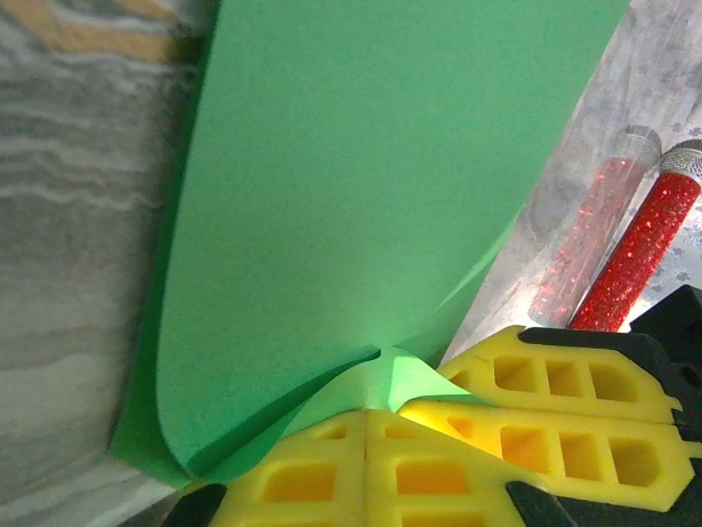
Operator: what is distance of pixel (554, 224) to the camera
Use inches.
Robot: 7.2 in
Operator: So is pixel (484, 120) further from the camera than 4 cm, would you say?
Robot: yep
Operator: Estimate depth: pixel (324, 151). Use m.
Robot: 0.056 m
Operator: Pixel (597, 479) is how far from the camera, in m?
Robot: 0.095 m
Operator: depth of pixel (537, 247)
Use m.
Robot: 0.176 m
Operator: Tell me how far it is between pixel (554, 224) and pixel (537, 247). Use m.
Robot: 0.016 m
